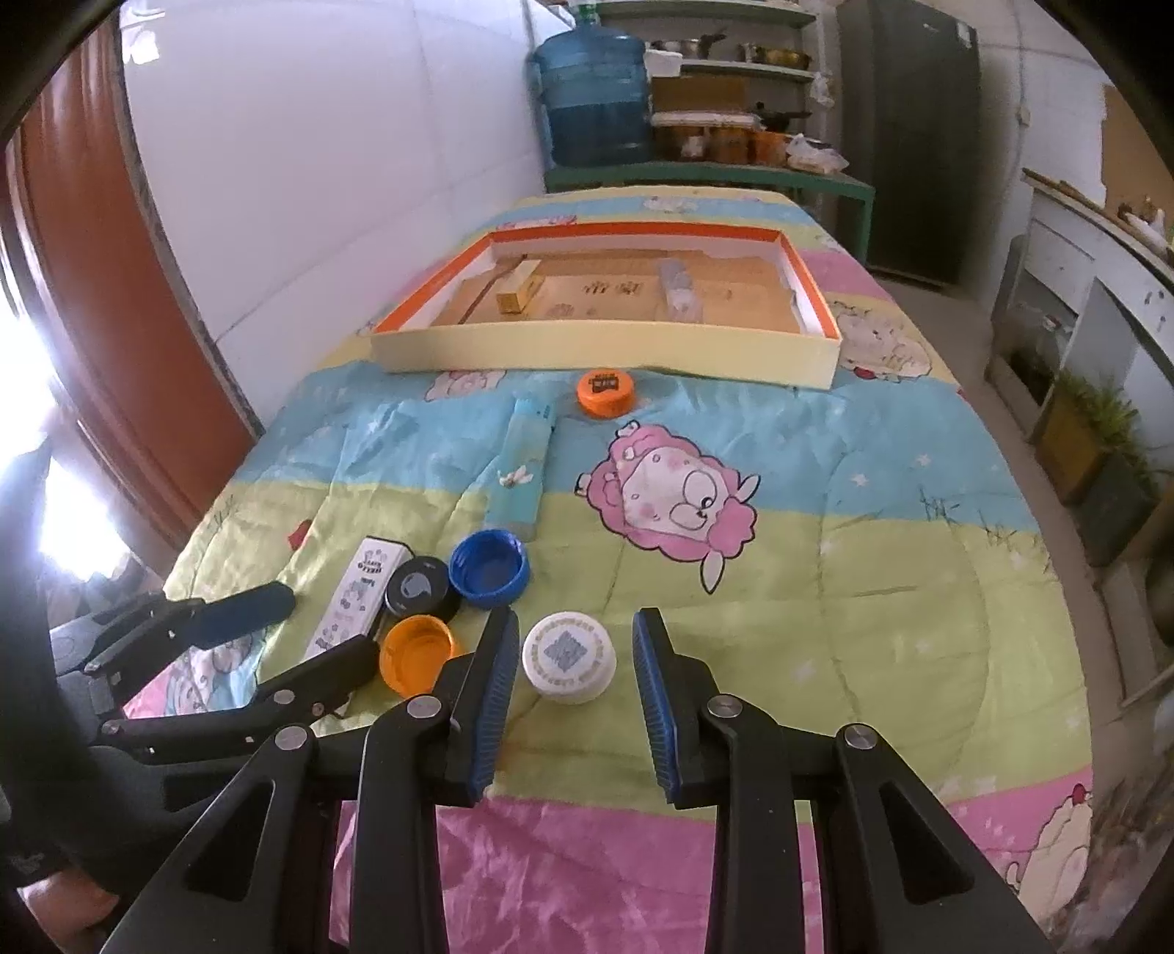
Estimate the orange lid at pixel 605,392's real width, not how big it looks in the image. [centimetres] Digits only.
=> 3.0
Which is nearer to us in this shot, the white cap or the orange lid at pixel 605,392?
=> white cap
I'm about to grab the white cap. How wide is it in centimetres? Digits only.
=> 2.9
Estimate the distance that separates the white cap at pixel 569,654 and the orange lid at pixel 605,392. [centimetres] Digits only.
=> 13.8
